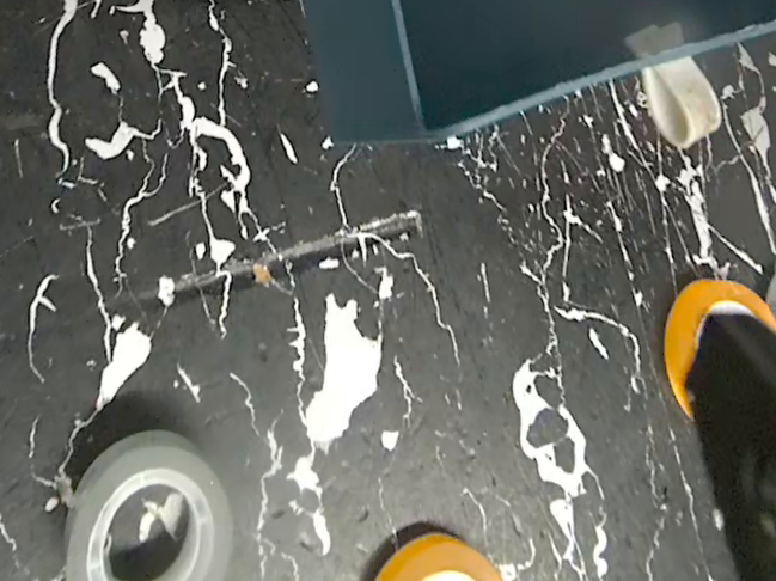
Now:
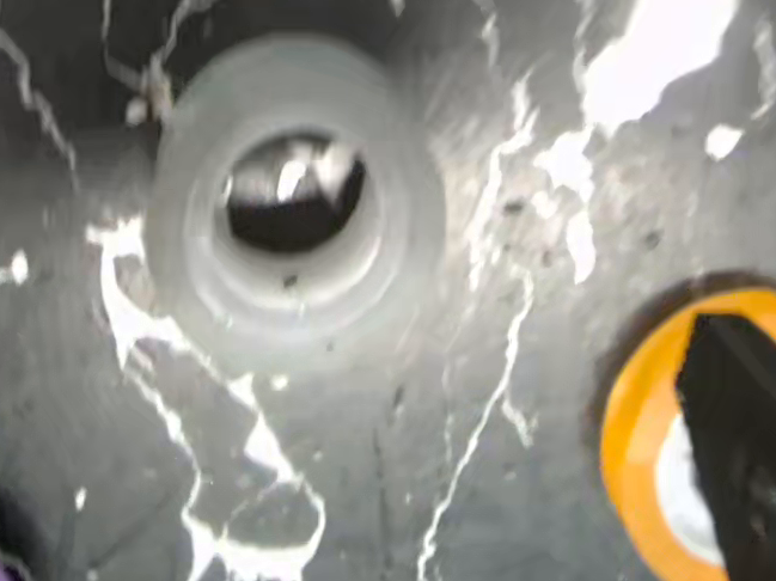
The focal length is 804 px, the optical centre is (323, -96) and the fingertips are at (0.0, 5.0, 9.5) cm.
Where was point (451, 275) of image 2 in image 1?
[247, 566]
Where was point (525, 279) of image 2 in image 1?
[292, 561]
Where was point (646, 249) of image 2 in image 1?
[361, 522]
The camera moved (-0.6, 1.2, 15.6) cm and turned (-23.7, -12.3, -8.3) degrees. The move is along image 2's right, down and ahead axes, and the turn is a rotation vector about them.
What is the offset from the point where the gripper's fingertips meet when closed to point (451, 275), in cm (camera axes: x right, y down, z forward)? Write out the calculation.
Same point in image 1: (247, 566)
Lens distortion: small, but non-square pixels can throw off triangulation
Depth by eye ≈ 14.6 cm
Right of the camera ≈ 2.3 cm
Down from the camera ≈ 6.3 cm
From the fingertips = (right, down, depth) - fingertips = (2.3, 6.3, 14.6) - (0.0, 5.0, 9.5) = (2.3, 1.3, 5.1) cm
Is that point where the fingertips would close? no
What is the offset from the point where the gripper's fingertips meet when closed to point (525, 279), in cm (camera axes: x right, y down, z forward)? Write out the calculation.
Same point in image 1: (292, 561)
Lens distortion: small, but non-square pixels can throw off triangulation
Depth by eye ≈ 14.8 cm
Right of the camera ≈ 3.7 cm
Down from the camera ≈ 6.5 cm
From the fingertips = (right, down, depth) - fingertips = (3.7, 6.5, 14.8) - (0.0, 5.0, 9.5) = (3.7, 1.5, 5.3) cm
Is that point where the fingertips would close? no
